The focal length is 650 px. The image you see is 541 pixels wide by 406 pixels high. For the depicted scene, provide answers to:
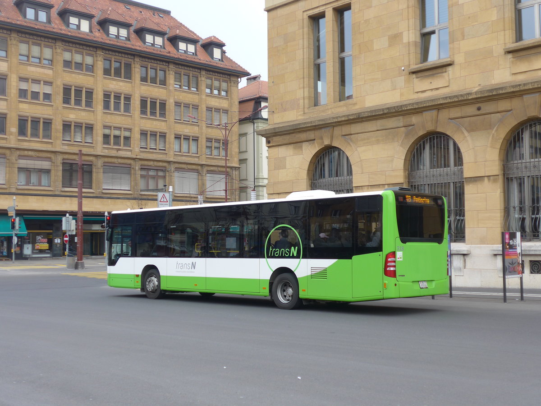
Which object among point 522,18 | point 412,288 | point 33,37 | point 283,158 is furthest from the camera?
point 33,37

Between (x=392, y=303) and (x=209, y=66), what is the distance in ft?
165

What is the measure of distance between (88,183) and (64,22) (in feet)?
46.3

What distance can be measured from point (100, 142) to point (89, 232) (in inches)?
307

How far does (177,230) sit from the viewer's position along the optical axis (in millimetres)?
18547

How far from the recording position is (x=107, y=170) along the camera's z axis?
187 ft

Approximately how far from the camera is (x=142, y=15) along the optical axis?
64875 mm

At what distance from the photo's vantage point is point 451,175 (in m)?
21.1

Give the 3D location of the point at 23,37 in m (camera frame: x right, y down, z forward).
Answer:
(-19.96, -13.40, 52.75)

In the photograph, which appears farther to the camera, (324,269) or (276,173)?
(276,173)

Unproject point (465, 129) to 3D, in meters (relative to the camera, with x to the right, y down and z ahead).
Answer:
(6.10, -2.29, 20.41)

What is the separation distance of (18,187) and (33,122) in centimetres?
562

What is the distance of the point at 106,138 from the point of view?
2260 inches

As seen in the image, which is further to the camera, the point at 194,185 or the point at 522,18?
the point at 194,185

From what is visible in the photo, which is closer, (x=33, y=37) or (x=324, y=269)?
(x=324, y=269)

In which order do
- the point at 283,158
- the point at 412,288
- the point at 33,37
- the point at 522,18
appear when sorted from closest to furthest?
the point at 412,288
the point at 522,18
the point at 283,158
the point at 33,37

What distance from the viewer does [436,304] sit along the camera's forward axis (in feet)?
54.7

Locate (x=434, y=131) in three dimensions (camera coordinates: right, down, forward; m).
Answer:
(5.36, -2.34, 21.33)

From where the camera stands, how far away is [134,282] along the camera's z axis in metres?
19.8

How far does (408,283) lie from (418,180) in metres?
8.57

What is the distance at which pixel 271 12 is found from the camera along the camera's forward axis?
2653 centimetres

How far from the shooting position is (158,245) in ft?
62.6

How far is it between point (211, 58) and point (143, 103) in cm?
983
